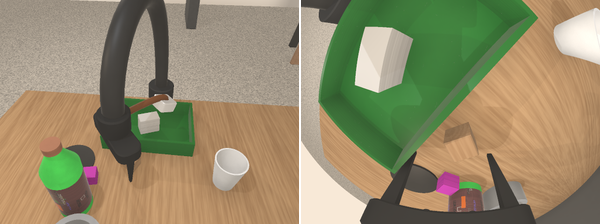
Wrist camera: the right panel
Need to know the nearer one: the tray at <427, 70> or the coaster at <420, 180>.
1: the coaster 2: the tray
2
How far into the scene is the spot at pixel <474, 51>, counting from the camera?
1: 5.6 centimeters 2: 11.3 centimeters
2
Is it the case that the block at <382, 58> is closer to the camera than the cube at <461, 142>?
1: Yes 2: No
1
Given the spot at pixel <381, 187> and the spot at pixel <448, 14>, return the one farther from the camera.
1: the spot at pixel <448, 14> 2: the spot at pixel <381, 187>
2
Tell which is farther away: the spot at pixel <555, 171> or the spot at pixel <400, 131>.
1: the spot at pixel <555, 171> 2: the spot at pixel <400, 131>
1
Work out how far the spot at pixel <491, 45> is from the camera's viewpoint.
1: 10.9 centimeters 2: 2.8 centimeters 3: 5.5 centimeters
1
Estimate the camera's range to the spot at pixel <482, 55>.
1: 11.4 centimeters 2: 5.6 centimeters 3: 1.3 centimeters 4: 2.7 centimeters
1
